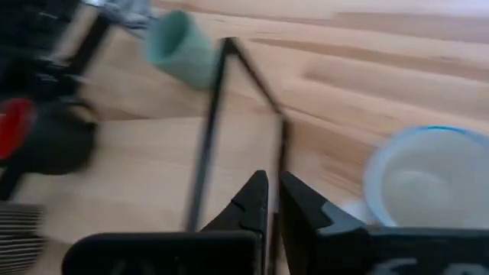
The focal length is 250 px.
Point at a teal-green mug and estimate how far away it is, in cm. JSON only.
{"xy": [170, 39], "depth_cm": 38.5}
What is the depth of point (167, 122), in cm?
36.4
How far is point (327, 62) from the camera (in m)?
0.338
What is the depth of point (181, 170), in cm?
32.6
